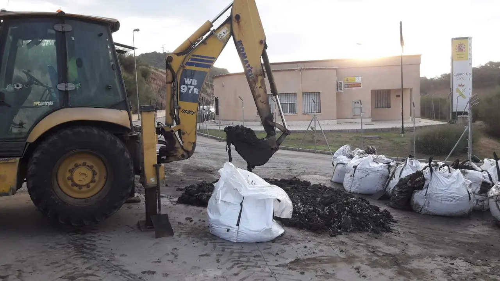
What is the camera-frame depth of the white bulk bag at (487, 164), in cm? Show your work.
Edge pixels: (480, 165), (495, 165)
Physical size across the view ≈ 27.0 cm
Size in the image = 495 - 480 = 15 px
Focal length ≈ 410 px
Depth = focal length * physical size / size in the image = 410 * 27.0 / 15 = 738.0 cm
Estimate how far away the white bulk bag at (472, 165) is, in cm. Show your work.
Edge pixels: (459, 165), (482, 170)
Physical size across the view ≈ 42.5 cm
Size in the image = sqrt((482 - 459)^2 + (170 - 165)^2) = 24 px
Depth = focal length * physical size / size in the image = 410 * 42.5 / 24 = 726.0 cm
